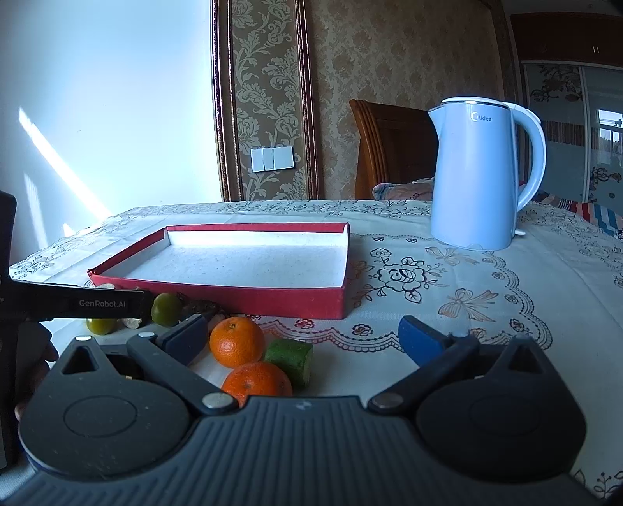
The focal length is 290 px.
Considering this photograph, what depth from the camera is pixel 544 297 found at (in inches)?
9.48

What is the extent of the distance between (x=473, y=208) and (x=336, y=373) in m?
0.330

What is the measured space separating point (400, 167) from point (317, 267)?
1146 mm

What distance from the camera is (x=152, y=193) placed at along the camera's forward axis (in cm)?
98.8

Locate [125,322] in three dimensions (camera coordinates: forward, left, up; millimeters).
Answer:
(258, 184, -79)

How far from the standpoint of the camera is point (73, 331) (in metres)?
0.239

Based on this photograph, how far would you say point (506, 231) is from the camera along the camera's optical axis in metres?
0.376

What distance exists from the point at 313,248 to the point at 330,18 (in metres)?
1.293

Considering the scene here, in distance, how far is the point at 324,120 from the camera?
122.1 cm

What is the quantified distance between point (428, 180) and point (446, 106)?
1101 millimetres

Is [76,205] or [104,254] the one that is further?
[76,205]

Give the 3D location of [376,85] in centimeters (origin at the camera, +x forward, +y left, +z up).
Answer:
(130.3, -38.7, 83.2)

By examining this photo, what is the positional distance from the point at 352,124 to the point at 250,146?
54.0 centimetres

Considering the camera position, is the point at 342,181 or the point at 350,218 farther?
the point at 342,181

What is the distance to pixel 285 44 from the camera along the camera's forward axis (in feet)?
3.239

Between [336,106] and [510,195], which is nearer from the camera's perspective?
[510,195]

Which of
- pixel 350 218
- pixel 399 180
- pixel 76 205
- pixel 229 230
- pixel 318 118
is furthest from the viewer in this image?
pixel 399 180

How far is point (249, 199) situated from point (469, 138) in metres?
0.878

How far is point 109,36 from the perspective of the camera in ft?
2.322

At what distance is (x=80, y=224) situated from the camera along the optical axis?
2.890 ft

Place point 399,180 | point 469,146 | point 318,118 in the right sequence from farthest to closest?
point 399,180, point 318,118, point 469,146

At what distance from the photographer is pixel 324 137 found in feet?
4.088

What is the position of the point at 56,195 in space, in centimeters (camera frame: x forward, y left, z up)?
(79.8, 93.5, 19.5)
